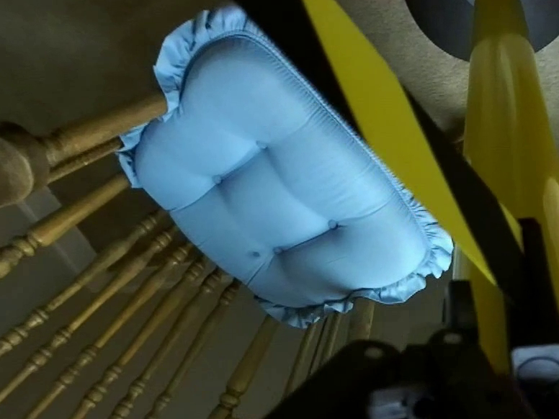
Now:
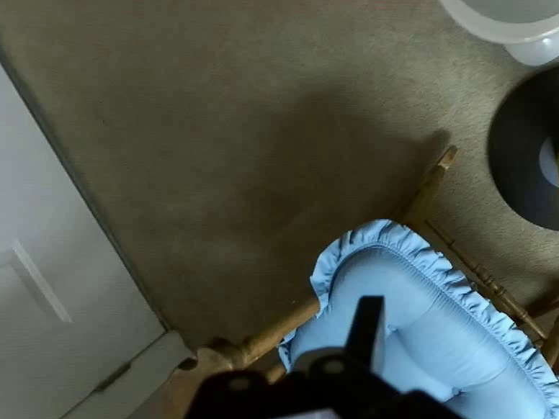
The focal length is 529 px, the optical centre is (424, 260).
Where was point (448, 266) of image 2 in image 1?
hidden
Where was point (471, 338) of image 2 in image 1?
[352, 165]
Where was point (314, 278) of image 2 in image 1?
[159, 69]
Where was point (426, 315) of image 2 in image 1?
[301, 132]
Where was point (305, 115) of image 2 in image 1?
out of view
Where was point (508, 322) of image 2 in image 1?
hidden
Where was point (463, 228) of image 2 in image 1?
hidden
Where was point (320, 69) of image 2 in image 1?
out of view
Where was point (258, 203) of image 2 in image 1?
out of view
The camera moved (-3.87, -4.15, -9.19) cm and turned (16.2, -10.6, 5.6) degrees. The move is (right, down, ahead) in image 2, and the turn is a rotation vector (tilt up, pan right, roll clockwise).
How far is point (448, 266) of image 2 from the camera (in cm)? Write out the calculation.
Same point in image 1: hidden, so can't triangulate
Depth by eye ≈ 83.1 cm
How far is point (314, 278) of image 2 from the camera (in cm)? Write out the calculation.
Same point in image 1: (159, 69)
Lens distortion: small
Without the rotation = (159, 69) rotated by (-16.2, 10.6, -5.6) degrees = (274, 252)
Shift in x = 274 − 314 = -40 px
Pixels from centre = 274 − 424 = -150 px
Depth = (focal length × move right − pixels from centre × move ahead) ÷ shift = (529 × (-3.87) − (-150) × (-9.19)) ÷ (-40) = (-2047.23 − 1378.5) ÷ (-40) = -3425.73 ÷ (-40) = 85.6 cm
